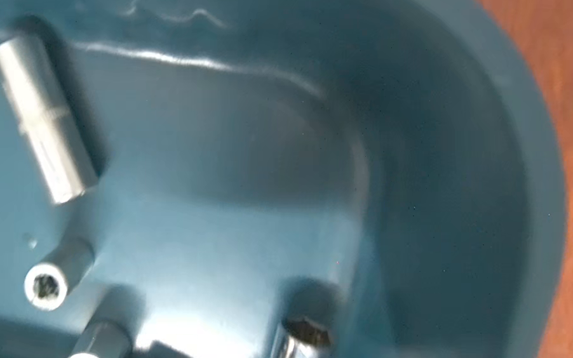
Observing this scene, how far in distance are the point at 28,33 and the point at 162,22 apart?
43 mm

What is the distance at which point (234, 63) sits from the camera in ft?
0.434

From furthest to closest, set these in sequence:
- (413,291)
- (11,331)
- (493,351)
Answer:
(11,331) → (413,291) → (493,351)

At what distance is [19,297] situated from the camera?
139 millimetres

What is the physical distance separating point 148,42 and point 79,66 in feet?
0.081

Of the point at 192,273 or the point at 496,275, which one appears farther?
the point at 192,273

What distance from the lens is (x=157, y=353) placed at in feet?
0.480

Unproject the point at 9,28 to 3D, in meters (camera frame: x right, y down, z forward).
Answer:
(-0.089, -0.046, 0.124)

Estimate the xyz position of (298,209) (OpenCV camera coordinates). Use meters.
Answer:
(0.002, 0.009, 0.142)

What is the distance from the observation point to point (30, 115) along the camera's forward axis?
0.116 m

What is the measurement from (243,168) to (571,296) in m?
0.107

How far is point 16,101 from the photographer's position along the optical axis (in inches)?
4.55

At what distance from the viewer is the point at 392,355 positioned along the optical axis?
0.125 metres

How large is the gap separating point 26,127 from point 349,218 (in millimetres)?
104

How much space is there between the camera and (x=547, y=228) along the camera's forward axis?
0.079m

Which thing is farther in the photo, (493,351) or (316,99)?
(316,99)

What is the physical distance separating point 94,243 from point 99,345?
0.107ft

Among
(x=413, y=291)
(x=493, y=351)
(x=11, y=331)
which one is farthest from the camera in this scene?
(x=11, y=331)

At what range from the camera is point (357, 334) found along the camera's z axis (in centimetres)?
14.6

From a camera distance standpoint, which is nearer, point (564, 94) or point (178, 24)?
point (178, 24)

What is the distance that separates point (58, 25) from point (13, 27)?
0.054ft

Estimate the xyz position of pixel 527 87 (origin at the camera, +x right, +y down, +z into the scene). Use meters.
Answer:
(0.035, -0.013, 0.077)

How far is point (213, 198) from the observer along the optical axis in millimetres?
139
